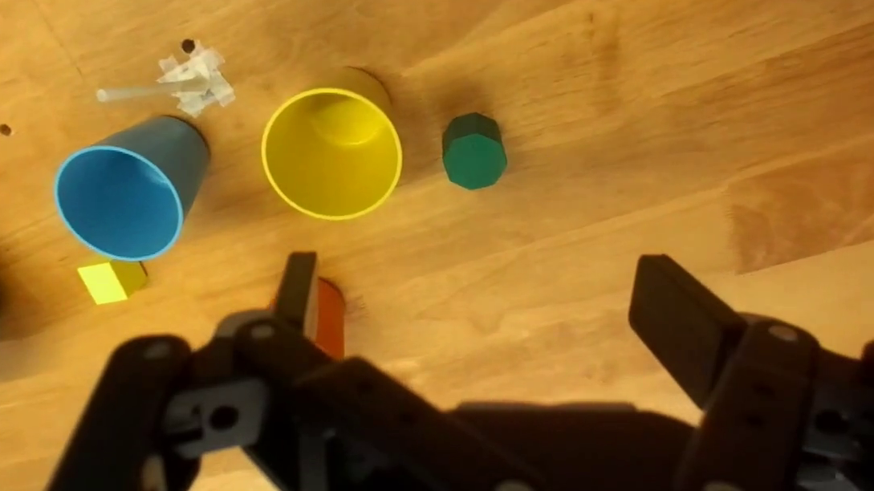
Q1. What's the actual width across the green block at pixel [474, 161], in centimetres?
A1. 3.7

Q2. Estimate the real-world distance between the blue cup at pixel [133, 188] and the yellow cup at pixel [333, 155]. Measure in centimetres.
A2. 14.6

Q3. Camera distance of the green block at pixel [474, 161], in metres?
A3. 0.362

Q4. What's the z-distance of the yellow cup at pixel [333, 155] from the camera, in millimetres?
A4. 390

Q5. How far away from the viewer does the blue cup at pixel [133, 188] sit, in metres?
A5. 0.415

